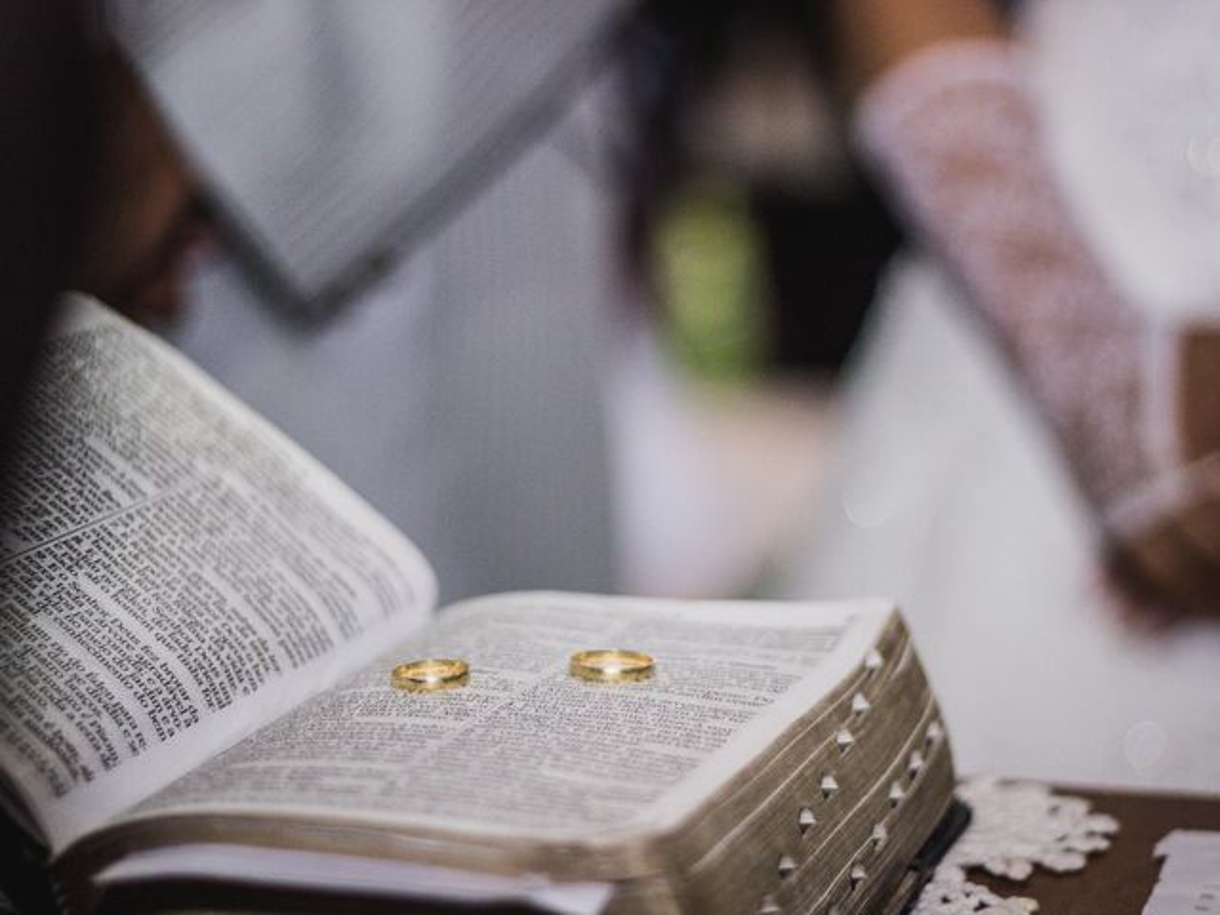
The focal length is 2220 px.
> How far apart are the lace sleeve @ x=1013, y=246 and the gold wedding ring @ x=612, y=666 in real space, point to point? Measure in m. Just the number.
0.642
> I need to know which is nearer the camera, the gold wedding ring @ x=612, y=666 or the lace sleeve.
gold wedding ring
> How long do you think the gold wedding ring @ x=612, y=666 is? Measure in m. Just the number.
0.020
